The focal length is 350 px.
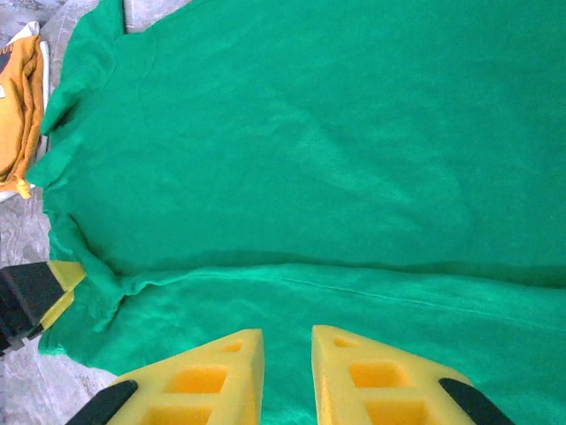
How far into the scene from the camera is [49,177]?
1.453 ft

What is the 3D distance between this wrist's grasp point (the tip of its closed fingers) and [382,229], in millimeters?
116

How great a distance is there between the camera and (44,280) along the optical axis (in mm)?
326

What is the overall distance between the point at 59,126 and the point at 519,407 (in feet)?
1.721

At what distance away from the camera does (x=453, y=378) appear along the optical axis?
0.207ft

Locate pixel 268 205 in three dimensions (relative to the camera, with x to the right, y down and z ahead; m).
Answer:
(-0.011, -0.005, 0.241)

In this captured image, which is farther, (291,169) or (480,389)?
(291,169)

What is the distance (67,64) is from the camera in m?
0.413

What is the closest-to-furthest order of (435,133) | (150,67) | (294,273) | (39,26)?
(435,133)
(294,273)
(150,67)
(39,26)

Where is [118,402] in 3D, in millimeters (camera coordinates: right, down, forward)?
(-28, 32, 58)

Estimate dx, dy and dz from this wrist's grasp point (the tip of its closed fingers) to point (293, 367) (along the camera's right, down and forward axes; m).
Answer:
(0.005, 0.067, 0.135)

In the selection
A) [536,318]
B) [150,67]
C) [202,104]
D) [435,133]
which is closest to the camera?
[536,318]

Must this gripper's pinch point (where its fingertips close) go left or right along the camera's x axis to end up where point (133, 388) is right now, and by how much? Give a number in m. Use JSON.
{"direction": "left", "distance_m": 0.029}

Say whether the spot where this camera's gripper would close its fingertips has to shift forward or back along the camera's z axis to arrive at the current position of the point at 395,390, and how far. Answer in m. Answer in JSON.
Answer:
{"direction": "back", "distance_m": 0.033}

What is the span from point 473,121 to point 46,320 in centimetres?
43.2

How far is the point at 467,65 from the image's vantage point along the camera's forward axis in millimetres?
167

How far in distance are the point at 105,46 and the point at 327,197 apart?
0.317 meters

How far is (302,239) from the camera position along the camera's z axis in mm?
224

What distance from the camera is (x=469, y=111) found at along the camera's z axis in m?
0.167

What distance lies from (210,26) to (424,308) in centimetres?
25.9

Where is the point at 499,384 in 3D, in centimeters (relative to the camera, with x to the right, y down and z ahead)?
(10.0, 8.0, 15.9)

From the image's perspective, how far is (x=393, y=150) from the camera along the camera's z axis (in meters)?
0.189

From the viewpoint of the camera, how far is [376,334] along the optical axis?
19.4 centimetres

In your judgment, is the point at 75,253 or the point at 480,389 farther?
the point at 75,253

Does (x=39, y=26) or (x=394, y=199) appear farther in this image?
(x=39, y=26)

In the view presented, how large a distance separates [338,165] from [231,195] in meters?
0.092

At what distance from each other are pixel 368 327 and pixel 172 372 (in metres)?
0.150
